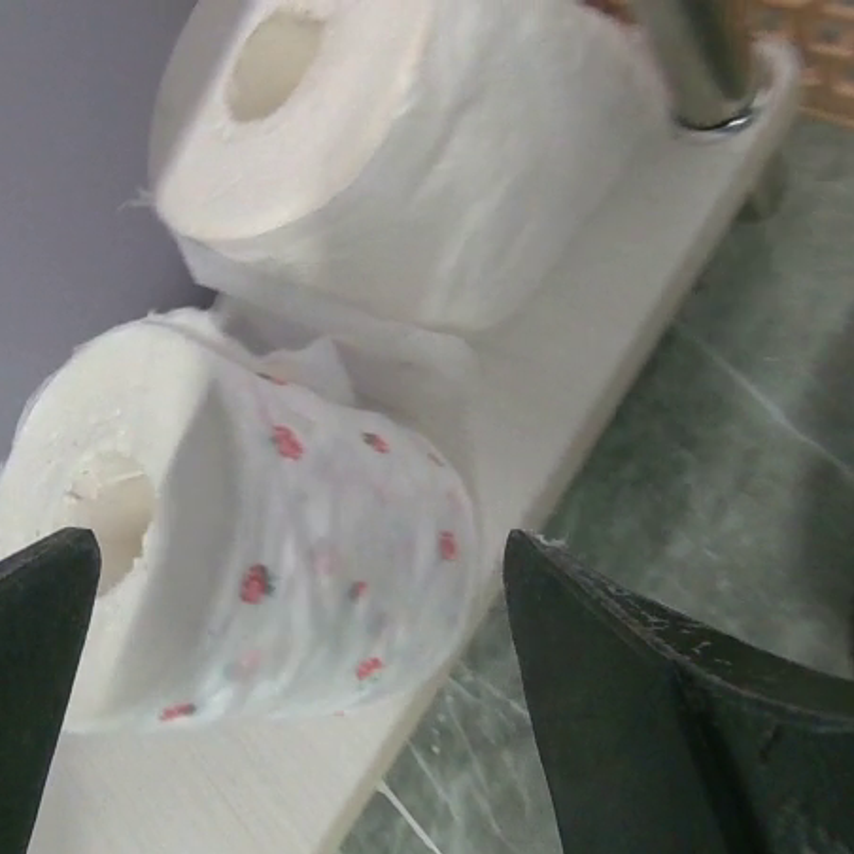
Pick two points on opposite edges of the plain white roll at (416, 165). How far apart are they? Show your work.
Physical span ≈ 15.5 cm
Edges: (150, 165), (624, 165)
Span in the image = 624 - 150 = 474 px
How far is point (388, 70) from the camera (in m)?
0.185
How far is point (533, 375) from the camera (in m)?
0.251
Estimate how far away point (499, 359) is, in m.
0.260
